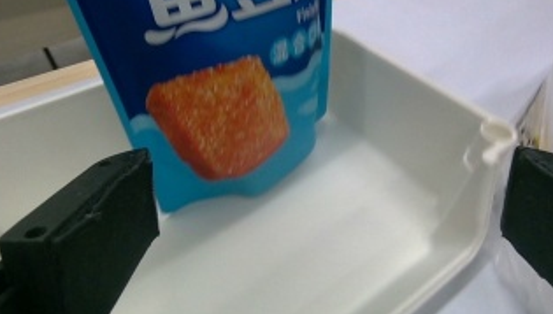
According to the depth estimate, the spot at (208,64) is 8.0 inches from the camera.
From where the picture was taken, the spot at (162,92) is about 8.0 inches away.
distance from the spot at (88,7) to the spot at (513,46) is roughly 17.0 inches
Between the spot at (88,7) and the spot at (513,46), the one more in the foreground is the spot at (88,7).
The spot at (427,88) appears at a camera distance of 9.5 inches.
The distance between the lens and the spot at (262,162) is 10.4 inches.
